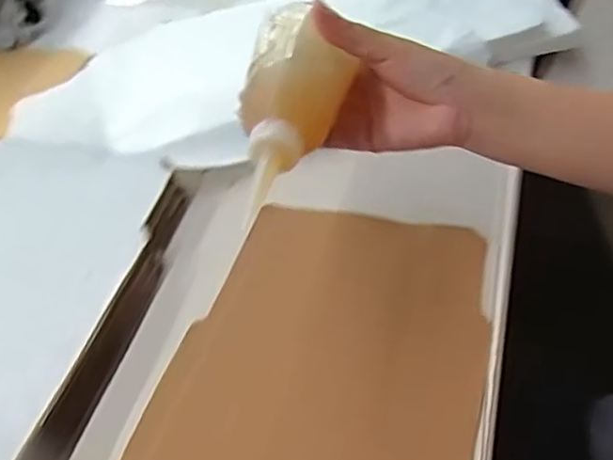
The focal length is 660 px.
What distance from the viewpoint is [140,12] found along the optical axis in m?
0.757

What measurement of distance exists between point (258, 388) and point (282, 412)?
0.032 meters

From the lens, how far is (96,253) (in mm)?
478

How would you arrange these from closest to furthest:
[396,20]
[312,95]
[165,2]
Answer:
[312,95] → [396,20] → [165,2]

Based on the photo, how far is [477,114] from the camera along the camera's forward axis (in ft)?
1.353

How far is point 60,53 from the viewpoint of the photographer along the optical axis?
0.691m

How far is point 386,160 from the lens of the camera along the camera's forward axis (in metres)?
0.449

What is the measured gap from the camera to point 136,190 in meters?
0.512

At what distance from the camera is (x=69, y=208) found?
1.633 ft

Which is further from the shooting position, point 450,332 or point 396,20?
point 396,20

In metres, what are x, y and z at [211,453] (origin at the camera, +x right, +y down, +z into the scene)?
(-0.084, 0.198, 0.616)

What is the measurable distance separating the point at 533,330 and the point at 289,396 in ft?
1.163

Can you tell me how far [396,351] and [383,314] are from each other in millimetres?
37

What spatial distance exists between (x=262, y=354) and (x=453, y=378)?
0.585 feet

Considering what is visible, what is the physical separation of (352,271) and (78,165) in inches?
9.83

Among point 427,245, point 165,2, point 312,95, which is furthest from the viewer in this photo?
point 165,2

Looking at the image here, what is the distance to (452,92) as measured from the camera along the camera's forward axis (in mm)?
408

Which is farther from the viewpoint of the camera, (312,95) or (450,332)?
(450,332)

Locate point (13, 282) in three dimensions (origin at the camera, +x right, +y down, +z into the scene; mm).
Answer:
(-195, 34, 461)

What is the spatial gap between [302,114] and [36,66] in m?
0.410

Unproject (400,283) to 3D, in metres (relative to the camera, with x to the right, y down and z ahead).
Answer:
(0.087, 0.048, 0.603)

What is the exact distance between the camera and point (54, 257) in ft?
1.558

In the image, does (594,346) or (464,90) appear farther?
(594,346)
